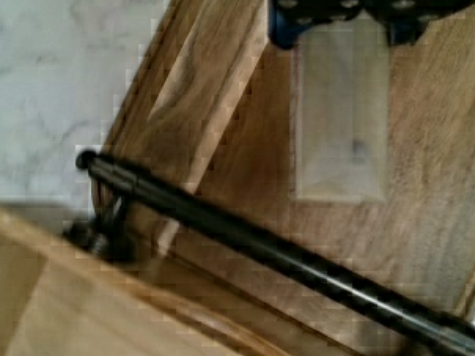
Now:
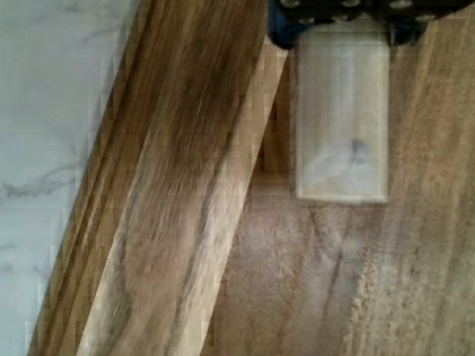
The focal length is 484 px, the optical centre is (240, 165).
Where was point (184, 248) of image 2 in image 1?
[234, 42]
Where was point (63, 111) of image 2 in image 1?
out of view
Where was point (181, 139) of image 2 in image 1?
out of view
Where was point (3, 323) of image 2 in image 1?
[113, 83]
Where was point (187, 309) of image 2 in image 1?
[230, 83]
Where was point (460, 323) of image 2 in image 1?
[420, 117]
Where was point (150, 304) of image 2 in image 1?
[206, 77]
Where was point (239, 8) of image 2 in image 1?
out of view
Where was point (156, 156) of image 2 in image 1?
out of view
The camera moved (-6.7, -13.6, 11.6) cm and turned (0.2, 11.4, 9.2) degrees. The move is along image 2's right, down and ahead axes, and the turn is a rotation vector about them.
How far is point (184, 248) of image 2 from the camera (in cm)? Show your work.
Match in image 1: (234, 42)
Lens distortion: small
With the camera's turn undone = (234, 42) rotated by (-0.2, -11.4, -9.2) degrees = (116, 51)
Disparity in y = 51 - 248 = -197 px
Pixels from centre = 51 - 165 = -114 px
Depth = (focal length * move down - pixels from centre * move ahead) / disparity = (484 * (-13.6) - (-114) * 11.6) / (-197) = (-6582.4 - (-1322.4)) / (-197) = -5260 / (-197) = 26.7 cm
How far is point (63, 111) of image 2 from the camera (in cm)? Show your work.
Match in image 1: out of view, so can't triangulate
Depth ~ 29.3 cm
